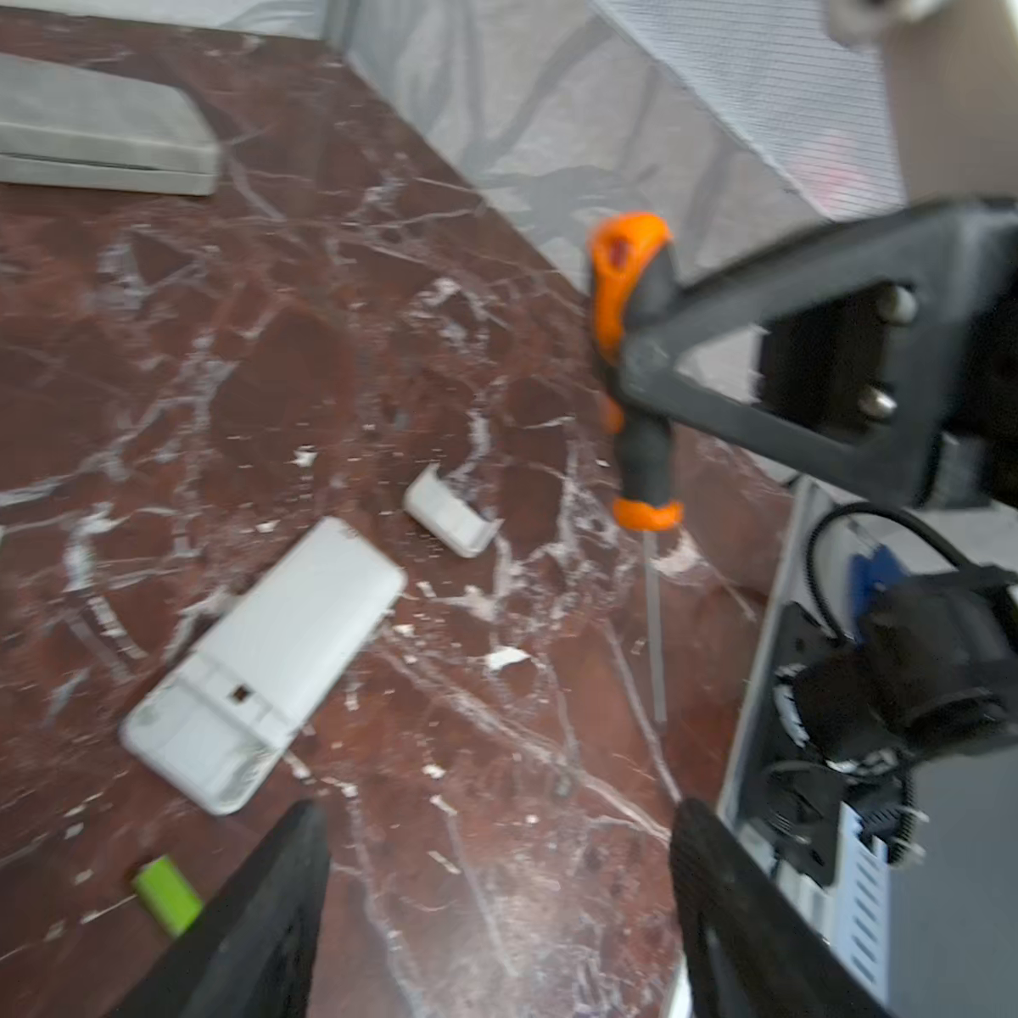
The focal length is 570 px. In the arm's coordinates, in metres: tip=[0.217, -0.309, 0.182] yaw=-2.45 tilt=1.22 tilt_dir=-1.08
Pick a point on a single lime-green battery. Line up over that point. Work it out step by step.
Single lime-green battery: pixel (166, 897)
Going straight down, the gripper lands at: (278, 943)
Offset right in the picture: about -0.041 m
Offset up in the picture: about 0.010 m
Picture right, in the arm's axes = (cos(yaw), sin(yaw)) = (cos(-2.45), sin(-2.45)) = (-0.770, -0.638)
Picture up, in the arm's axes = (-sin(yaw), cos(yaw)) = (0.638, -0.770)
Move = offset right * picture right + offset up * picture up = -0.041 * (-0.770, -0.638) + 0.010 * (0.638, -0.770) = (0.038, 0.018) m
New position = tip + move = (0.217, -0.309) + (0.038, 0.018) = (0.255, -0.291) m
Length of the move = sqrt(0.038^2 + 0.018^2) = 0.042 m
Lined up to begin with (within 0.02 m)? 0.042 >= 0.02, so no
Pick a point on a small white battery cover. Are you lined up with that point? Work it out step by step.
Small white battery cover: pixel (450, 523)
Going straight down, the gripper lands at: (278, 943)
Offset right in the picture: about 0.055 m
Offset up in the picture: about 0.197 m
Picture right, in the arm's axes = (cos(yaw), sin(yaw)) = (cos(-2.45), sin(-2.45)) = (-0.770, -0.638)
Picture up, in the arm's axes = (-sin(yaw), cos(yaw)) = (0.638, -0.770)
Move = offset right * picture right + offset up * picture up = 0.055 * (-0.770, -0.638) + 0.197 * (0.638, -0.770) = (0.083, -0.187) m
New position = tip + move = (0.217, -0.309) + (0.083, -0.187) = (0.300, -0.496) m
Length of the move = sqrt(0.083^2 + (-0.187)^2) = 0.205 m
Lined up (within 0.02 m)? 0.205 >= 0.02, so no
